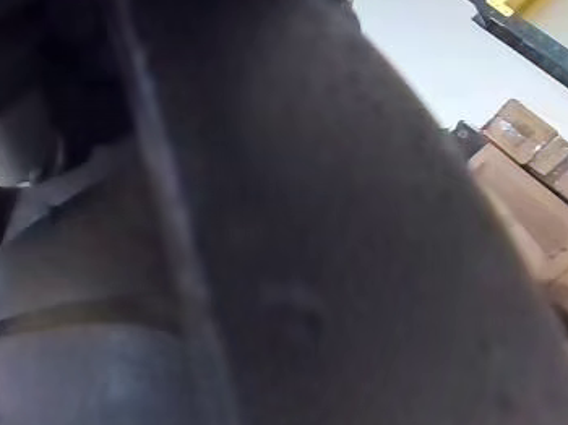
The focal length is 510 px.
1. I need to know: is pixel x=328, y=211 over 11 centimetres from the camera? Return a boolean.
false
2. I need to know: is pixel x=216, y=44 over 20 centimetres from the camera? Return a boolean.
false
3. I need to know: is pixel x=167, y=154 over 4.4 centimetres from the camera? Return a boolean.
true
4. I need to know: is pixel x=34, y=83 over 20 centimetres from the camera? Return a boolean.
false
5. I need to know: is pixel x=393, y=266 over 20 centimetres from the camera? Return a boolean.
false
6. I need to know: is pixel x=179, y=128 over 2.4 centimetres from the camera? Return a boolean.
true
